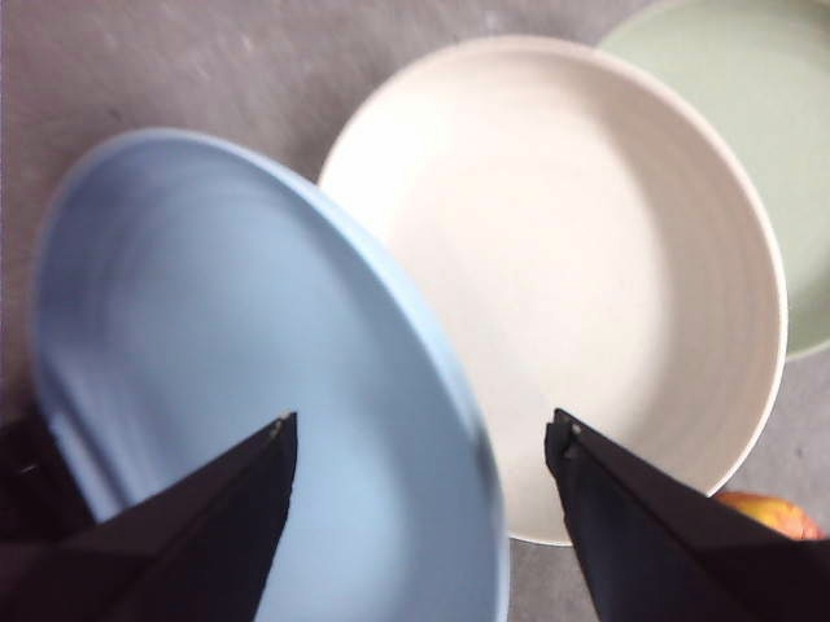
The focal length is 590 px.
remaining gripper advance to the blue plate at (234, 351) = 7.5 centimeters.
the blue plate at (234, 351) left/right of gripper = Left.
